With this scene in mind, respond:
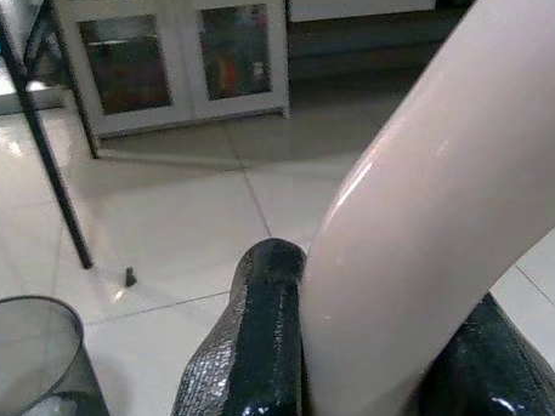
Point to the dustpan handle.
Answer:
(470, 152)

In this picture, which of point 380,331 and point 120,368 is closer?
point 380,331

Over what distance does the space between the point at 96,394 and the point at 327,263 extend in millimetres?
845

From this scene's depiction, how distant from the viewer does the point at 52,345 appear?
83.6 cm

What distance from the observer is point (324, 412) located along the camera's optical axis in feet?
0.218

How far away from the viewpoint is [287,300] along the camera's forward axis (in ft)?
0.221

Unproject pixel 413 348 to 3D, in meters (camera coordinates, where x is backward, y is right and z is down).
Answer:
(-0.060, 0.017, 0.018)

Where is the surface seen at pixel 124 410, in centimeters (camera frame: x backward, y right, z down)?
(-87.4, -27.0, 35.9)

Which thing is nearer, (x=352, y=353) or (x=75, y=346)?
(x=352, y=353)

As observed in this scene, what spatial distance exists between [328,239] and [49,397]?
0.754m

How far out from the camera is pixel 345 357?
0.200ft

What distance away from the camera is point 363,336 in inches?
2.33

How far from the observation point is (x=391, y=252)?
0.056 meters

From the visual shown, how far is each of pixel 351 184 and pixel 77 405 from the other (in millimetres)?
807

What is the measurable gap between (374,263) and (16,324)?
89.1cm

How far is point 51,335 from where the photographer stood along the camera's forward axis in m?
0.824

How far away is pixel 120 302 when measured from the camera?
42.75 inches
